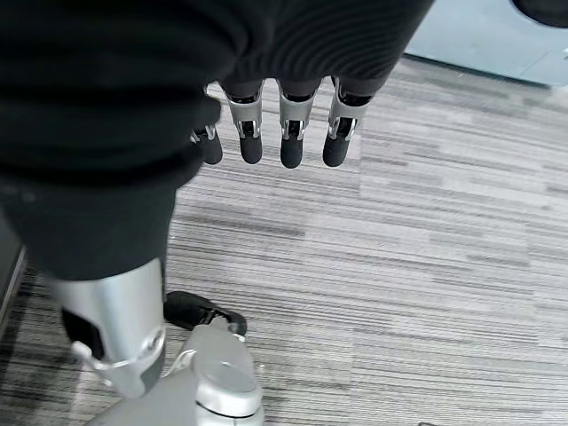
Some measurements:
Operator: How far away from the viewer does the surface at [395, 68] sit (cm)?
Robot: Roughly 79.3cm from the viewpoint.
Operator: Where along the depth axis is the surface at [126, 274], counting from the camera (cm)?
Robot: 6.3cm or so.
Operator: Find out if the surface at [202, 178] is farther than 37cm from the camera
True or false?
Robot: true
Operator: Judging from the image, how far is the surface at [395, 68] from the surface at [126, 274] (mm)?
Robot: Estimated: 941mm.
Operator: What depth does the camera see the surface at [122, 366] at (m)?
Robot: Depth: 0.086m.
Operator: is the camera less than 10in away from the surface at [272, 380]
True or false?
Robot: false
